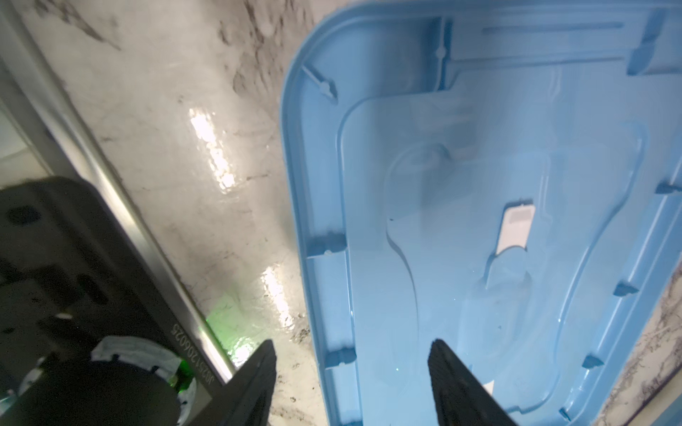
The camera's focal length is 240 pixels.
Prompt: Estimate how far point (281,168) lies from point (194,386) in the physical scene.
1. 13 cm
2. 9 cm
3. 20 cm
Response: 1. 13 cm

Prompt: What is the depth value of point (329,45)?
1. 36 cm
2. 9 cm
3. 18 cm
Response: 2. 9 cm

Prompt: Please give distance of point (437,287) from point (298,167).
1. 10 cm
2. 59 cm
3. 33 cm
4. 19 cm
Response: 1. 10 cm

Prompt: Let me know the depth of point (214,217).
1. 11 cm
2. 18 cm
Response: 1. 11 cm

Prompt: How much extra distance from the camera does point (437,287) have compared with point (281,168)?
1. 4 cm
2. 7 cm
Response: 1. 4 cm

